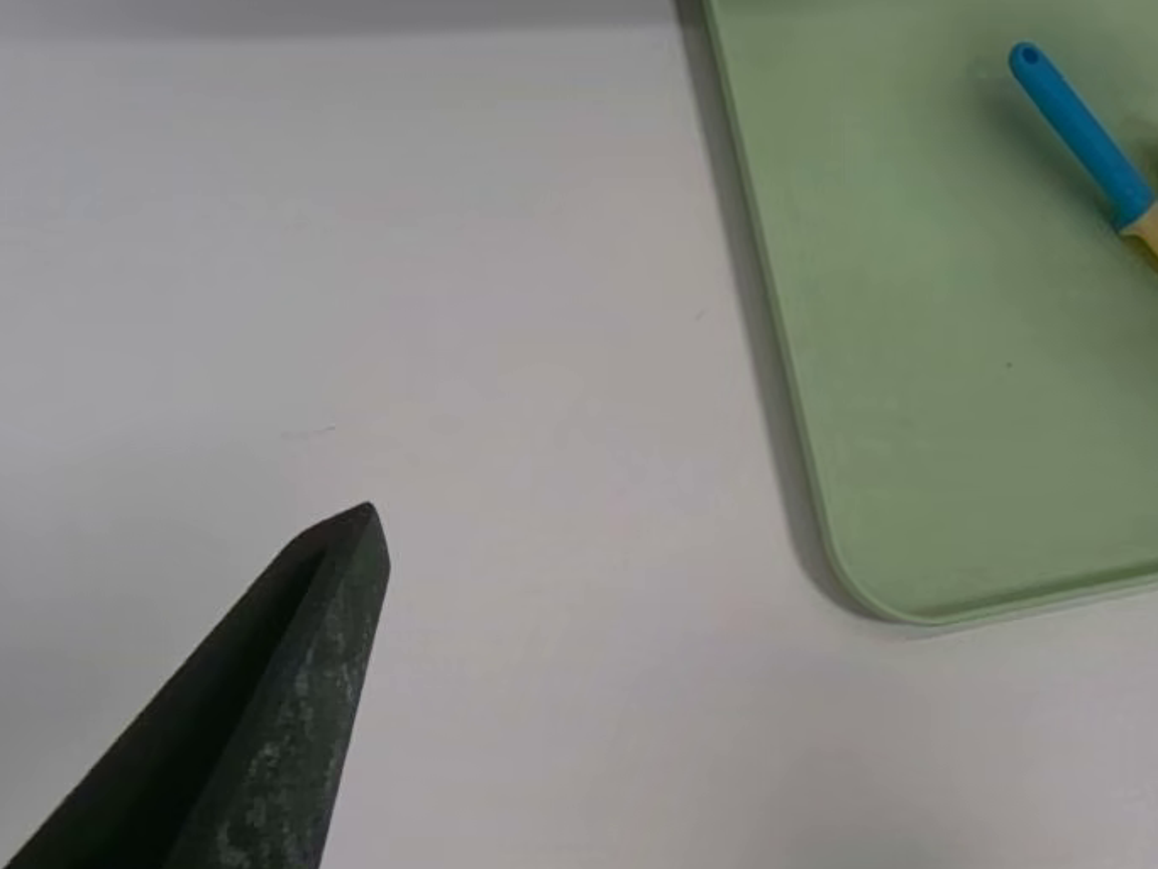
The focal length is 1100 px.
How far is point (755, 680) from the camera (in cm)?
34.7
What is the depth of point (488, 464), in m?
0.34
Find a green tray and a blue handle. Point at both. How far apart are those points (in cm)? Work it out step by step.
Green tray: pixel (1033, 449), depth: about 38.6 cm
Blue handle: pixel (1033, 68), depth: about 38.9 cm
Offset in the image plane: about 13.7 cm
Depth offset = 38.9 - 38.6 = 0.3 cm
Total distance = sqrt(offset in the image plane^2 + depth offset^2) = sqrt(13.7^2 + 0.3^2) = 13.7 cm
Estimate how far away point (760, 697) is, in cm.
34.7
